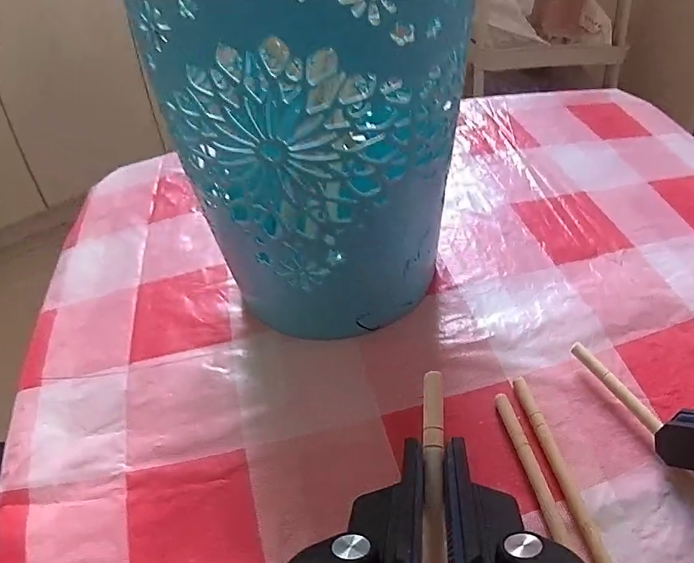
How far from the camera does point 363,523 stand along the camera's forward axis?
88 mm

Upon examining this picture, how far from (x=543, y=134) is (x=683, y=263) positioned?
0.500 ft

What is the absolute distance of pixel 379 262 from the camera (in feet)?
0.607

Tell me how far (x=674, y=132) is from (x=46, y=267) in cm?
123.8

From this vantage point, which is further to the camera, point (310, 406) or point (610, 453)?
point (310, 406)

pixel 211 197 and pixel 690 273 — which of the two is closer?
pixel 211 197

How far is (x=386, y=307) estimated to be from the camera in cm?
20.7

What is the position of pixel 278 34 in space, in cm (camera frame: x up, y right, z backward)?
(6.4, -2.0, -11.1)

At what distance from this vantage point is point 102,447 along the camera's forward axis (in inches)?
7.19

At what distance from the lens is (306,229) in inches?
6.52

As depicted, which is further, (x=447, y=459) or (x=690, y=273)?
(x=690, y=273)

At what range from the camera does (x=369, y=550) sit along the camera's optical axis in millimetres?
74

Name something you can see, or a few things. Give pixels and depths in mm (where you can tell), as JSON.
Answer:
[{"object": "wooden chopstick", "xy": [431, 406]}, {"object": "teal cut-out bin", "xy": [305, 154], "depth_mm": 141}]

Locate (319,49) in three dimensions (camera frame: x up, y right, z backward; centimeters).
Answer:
(6.1, -0.9, -11.5)

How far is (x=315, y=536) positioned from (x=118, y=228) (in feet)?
0.793

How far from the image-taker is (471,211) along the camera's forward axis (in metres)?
0.271

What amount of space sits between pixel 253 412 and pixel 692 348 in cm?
20.5

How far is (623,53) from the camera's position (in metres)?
0.782
